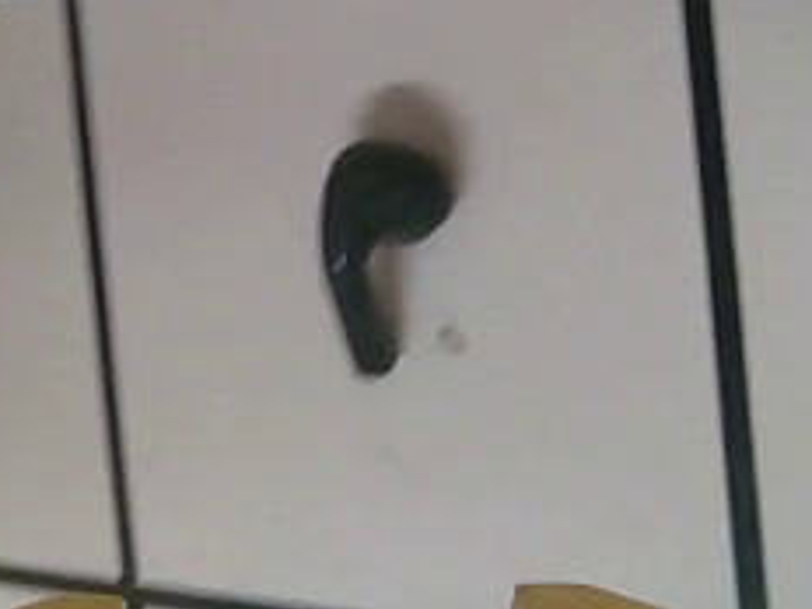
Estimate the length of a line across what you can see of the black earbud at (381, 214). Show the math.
Physical size ≈ 2.5 cm
Opposite edges: (342, 323), (405, 148)
Size in pixels = √((405 - 342)² + (323 - 148)²) = 186 px
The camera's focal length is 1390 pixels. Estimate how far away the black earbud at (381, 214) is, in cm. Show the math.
Depth = focal length × physical size / size in pixels = 1390 × 2.5 / 186 = 18.7 cm
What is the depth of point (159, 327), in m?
0.214
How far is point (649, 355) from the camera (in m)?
0.169
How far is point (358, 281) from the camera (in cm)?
18.5
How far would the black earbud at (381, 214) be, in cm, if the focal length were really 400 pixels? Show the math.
Depth = focal length × physical size / size in pixels = 400 × 2.5 / 186 = 5.4 cm
